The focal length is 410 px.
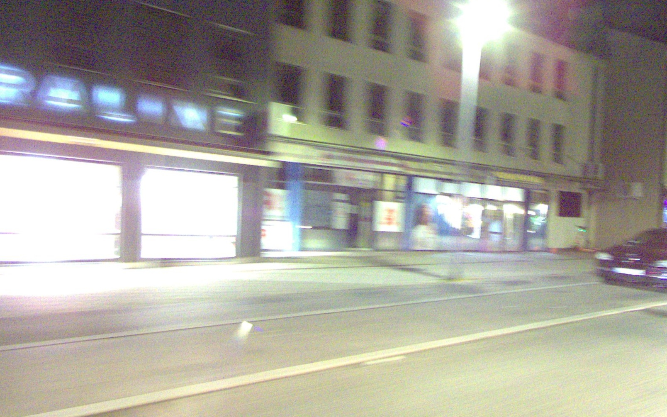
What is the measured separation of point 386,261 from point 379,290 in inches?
185

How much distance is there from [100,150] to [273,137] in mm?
4447

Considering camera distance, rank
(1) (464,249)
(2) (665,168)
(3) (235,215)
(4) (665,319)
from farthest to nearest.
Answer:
(2) (665,168), (1) (464,249), (3) (235,215), (4) (665,319)

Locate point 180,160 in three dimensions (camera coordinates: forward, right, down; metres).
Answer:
(10.46, -3.94, -1.18)

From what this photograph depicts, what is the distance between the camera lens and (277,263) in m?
11.2

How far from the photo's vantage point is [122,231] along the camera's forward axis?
9789 mm

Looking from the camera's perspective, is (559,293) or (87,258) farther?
(87,258)

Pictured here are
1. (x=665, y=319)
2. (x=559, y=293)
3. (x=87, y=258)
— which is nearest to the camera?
(x=665, y=319)

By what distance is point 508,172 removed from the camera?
659 inches

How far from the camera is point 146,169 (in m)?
10.1

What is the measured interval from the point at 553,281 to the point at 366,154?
290 inches

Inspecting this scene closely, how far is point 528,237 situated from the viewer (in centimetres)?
1980

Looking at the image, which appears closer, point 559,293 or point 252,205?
point 559,293

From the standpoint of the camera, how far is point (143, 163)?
32.8 feet

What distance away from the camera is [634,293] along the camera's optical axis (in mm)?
8776

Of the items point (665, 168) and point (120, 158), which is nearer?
point (120, 158)

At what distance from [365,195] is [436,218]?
11.0 feet

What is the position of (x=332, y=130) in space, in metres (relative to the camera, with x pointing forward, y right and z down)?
(14.40, -0.04, -2.60)

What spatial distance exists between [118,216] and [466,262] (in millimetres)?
10197

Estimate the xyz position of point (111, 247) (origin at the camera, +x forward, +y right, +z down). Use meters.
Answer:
(9.66, -5.31, 0.90)

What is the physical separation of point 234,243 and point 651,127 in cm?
2017

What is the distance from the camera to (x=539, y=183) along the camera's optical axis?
64.5 feet

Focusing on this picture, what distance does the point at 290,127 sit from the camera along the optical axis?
1366 centimetres
